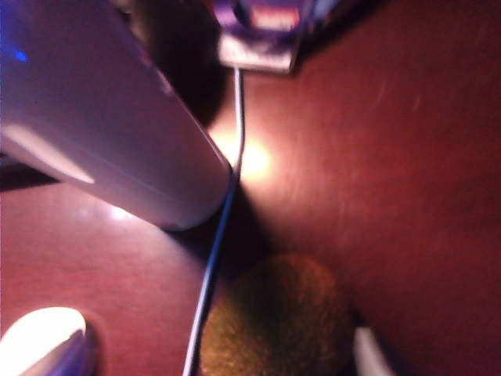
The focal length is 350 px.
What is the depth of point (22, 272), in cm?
23.6
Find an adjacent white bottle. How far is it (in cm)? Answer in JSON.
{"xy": [102, 118], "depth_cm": 12.3}
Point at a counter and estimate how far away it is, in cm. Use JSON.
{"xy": [391, 157], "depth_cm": 20.4}
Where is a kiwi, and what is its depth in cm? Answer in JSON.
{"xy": [274, 317], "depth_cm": 14.3}
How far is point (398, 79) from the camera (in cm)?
22.2
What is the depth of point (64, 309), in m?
0.218
